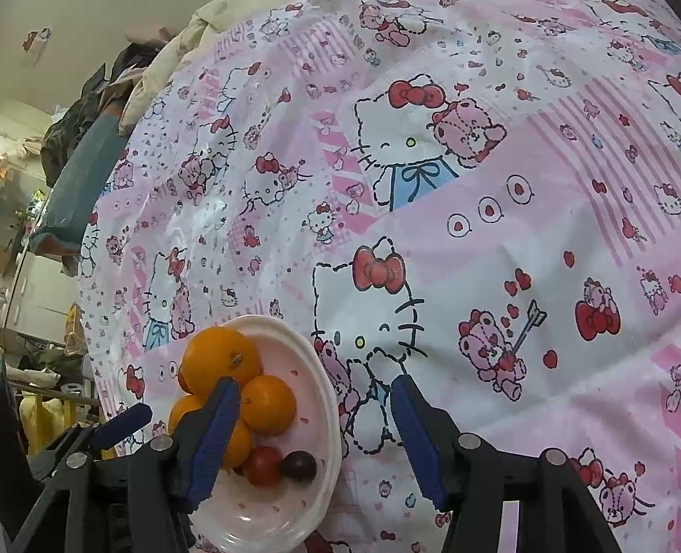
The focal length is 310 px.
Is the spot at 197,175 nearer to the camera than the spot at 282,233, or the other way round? The spot at 282,233
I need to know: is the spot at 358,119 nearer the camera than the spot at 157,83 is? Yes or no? Yes
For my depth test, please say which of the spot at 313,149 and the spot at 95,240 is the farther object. The spot at 95,240
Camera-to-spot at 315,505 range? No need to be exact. ~15 cm
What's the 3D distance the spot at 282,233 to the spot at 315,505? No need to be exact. ~21 cm
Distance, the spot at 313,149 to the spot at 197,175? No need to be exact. ~19 cm
